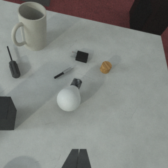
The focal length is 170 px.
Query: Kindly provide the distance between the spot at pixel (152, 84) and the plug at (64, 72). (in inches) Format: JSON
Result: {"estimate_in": 11.1}
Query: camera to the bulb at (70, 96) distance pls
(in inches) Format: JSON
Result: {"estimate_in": 15.3}
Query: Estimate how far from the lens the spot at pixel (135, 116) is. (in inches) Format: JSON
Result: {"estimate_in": 18.1}
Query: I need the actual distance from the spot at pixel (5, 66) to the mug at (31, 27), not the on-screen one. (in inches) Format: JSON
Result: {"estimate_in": 5.1}
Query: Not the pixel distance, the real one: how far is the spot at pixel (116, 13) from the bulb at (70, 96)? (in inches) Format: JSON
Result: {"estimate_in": 69.9}
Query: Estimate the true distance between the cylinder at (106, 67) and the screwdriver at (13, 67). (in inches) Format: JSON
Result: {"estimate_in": 10.0}
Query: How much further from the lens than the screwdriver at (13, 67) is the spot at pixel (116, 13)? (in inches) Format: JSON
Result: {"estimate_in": 57.5}
